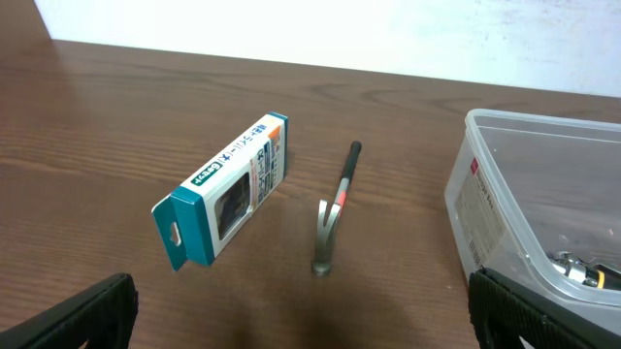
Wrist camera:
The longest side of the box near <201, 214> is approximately 14.2 cm.
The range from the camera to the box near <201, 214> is 22.4 cm.
